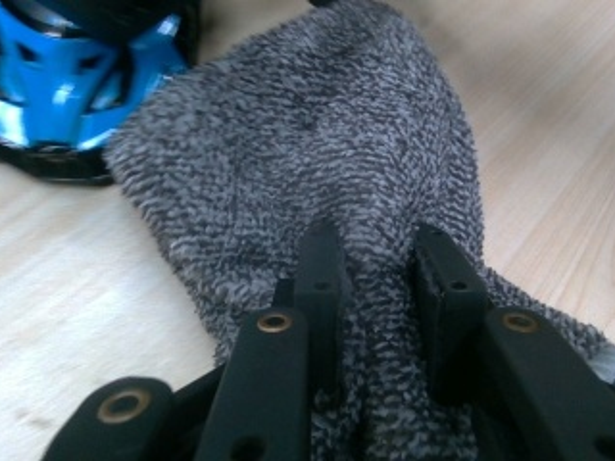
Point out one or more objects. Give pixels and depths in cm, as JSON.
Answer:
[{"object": "grey towel", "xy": [329, 152], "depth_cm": 9.2}]

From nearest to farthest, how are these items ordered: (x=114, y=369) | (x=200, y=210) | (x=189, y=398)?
(x=189, y=398), (x=200, y=210), (x=114, y=369)

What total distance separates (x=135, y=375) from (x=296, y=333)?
7.1 cm

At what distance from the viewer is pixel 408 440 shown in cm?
7.0

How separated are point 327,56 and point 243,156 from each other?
1.24 inches

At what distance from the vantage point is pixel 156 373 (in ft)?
0.38

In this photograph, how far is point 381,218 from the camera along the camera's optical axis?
86 mm

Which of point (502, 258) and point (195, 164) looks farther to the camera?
point (502, 258)

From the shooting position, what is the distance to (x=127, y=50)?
0.391 ft

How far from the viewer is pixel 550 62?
197 mm

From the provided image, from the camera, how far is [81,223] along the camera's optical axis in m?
0.12

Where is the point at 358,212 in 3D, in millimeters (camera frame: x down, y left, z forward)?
(-4, -11, 86)

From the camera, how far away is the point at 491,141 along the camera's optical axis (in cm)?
17.0

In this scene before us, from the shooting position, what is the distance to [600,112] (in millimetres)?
194

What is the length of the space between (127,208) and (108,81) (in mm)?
36

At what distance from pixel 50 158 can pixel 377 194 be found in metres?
0.09

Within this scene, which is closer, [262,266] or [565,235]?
[262,266]

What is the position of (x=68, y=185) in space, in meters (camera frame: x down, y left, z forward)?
(-0.013, 0.070, 0.126)
